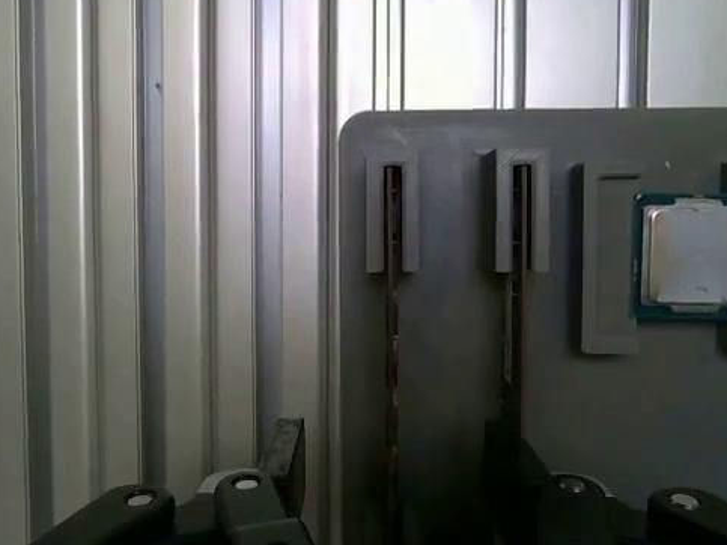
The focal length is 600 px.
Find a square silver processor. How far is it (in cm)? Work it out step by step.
Pixel: (699, 238)
Opposite edges: (695, 311), (700, 198)
Size in the image = √((700 − 695)² + (311 − 198)²) = 113 px
Physical size ≈ 3.3 cm
Depth = focal length × physical size / size in the image = 600 × 3.3 / 113 = 17.5 cm
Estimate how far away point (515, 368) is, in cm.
18.5
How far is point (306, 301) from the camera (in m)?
0.198
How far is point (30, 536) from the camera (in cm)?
20.5
